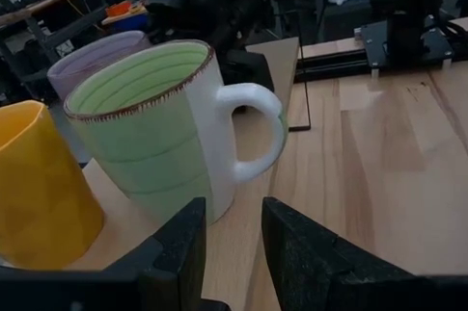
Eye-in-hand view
> how wide the green mug located at (149, 109) is? Answer in mm. Format: JSON
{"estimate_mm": 106}
> Estimate the distance between the camera and the white handle located at (239, 94). Answer in mm. Format: JSON
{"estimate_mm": 160}
> Next, the distance between the green mug located at (149, 109) and the white handle located at (239, 94). Answer in mm. Format: JSON
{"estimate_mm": 48}
> Looking at this photo, what's the depth of the green mug located at (149, 109)? Answer in mm. Format: JSON
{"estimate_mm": 139}
